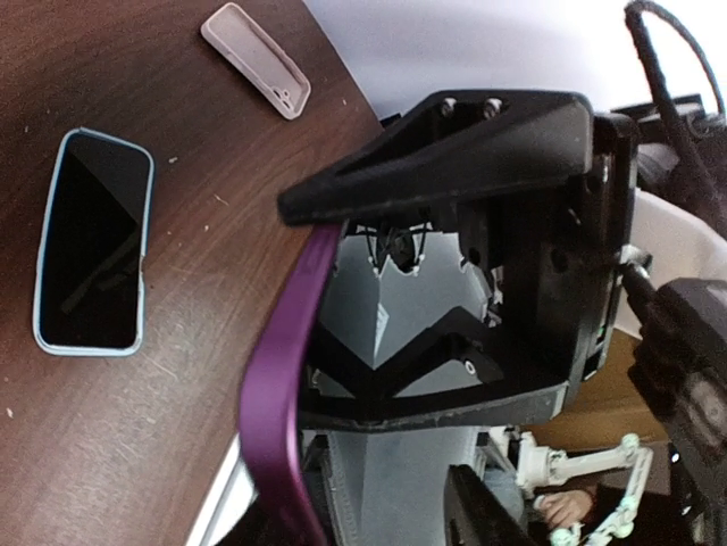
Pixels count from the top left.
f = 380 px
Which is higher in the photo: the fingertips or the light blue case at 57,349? the light blue case at 57,349
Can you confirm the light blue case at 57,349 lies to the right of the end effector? no
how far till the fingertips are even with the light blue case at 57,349 7.6 centimeters
